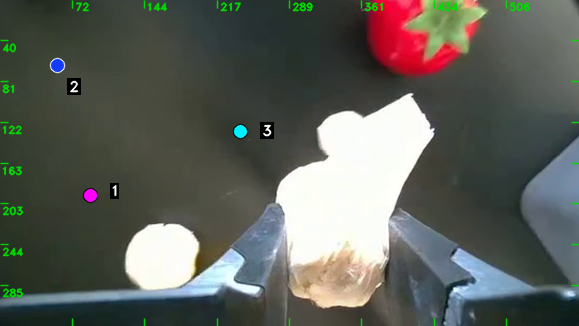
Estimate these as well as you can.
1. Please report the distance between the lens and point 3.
Point 3 lies at roughly 25.4 cm from the camera.
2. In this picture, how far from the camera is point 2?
From the viewpoint of this photo, point 2 is 23.4 cm away.
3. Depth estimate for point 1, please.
From the viewpoint of this photo, point 1 is 24.8 cm away.
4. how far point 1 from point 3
The straight-line distance between point 1 and point 3 is 11.2 cm.
